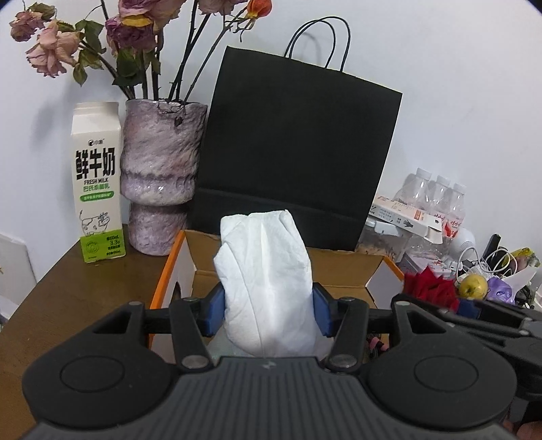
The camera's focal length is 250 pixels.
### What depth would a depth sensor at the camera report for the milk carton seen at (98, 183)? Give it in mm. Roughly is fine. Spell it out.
Two hundred seventy-nine millimetres

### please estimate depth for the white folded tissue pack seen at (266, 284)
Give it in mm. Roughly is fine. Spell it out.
One hundred thirty-eight millimetres

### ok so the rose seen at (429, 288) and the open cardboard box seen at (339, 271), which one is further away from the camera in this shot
The open cardboard box

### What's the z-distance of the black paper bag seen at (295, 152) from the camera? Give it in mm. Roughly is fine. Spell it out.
Three hundred twenty-one millimetres

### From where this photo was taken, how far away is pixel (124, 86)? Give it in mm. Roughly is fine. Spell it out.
Two hundred sixty millimetres

